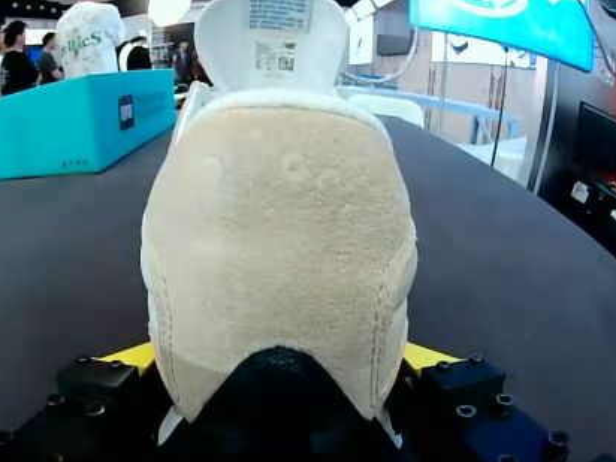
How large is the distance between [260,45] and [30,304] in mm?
210

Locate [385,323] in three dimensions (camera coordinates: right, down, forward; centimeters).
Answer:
(1.8, 2.2, 7.1)

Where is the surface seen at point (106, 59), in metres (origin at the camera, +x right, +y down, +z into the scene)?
(-1.069, -0.930, 1.266)

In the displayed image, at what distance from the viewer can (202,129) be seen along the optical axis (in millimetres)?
68

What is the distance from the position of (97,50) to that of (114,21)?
0.186 meters

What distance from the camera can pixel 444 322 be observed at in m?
0.173

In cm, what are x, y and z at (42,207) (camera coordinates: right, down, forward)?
(-30.1, -2.5, 26.7)

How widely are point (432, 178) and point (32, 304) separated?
46.0 cm

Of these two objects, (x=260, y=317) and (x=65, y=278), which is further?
(x=65, y=278)

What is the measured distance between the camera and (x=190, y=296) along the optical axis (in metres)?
0.065

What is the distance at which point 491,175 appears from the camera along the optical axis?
46.3 cm

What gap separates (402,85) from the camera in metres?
5.118

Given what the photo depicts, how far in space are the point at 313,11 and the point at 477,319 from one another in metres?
0.194

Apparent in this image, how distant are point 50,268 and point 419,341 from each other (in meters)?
0.258

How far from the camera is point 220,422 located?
60mm

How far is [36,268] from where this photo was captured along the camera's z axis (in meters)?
0.177

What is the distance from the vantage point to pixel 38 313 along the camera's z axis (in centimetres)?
14.0

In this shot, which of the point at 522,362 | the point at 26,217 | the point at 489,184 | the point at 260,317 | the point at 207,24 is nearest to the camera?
the point at 260,317

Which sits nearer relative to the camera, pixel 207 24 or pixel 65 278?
pixel 207 24

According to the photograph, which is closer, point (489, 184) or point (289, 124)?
point (289, 124)

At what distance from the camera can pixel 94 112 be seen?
32.9 centimetres

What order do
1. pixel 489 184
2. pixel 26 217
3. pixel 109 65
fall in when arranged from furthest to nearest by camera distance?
pixel 109 65, pixel 489 184, pixel 26 217

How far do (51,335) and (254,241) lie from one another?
15.9 centimetres
